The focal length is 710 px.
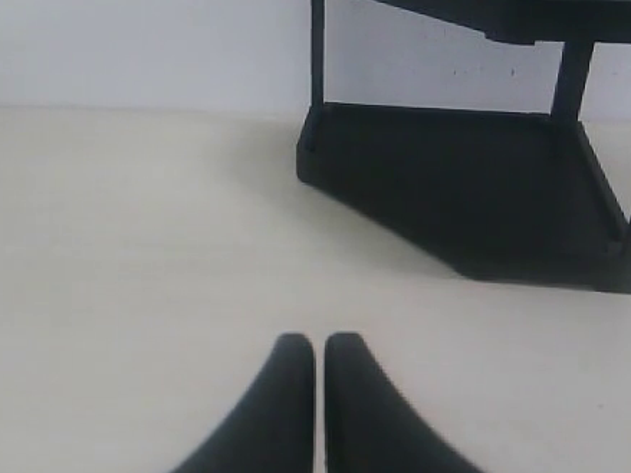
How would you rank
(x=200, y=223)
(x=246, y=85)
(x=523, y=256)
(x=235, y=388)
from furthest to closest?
1. (x=246, y=85)
2. (x=200, y=223)
3. (x=523, y=256)
4. (x=235, y=388)

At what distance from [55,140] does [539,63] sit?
439 millimetres

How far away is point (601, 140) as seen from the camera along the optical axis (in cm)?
62.7

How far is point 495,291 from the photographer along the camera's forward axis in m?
0.45

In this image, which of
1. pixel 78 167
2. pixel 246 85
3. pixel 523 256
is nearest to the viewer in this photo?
pixel 523 256

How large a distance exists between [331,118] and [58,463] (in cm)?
39.2

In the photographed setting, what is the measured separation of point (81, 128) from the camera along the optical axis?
663mm

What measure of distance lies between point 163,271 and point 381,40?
30.4cm

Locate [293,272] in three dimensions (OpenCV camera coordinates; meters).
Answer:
(-0.014, 0.024, 0.469)

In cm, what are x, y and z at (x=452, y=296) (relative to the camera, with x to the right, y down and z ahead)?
(8.6, 3.8, 44.4)

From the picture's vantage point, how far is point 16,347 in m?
0.41

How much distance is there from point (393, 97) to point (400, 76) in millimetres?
20

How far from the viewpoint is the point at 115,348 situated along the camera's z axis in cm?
40.9

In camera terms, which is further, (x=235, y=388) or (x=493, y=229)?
(x=493, y=229)

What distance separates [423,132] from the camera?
61.7 cm

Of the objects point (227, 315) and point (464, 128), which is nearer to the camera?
point (227, 315)

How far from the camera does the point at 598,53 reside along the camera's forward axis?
2.053 feet

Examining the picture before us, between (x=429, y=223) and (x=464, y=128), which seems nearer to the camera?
(x=429, y=223)

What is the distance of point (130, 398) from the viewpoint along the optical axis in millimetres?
375

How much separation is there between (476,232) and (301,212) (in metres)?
0.13

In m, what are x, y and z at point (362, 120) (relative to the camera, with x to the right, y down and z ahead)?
(0.043, -0.105, 0.637)

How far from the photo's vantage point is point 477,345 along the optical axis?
406mm

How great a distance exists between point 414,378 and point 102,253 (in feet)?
0.77
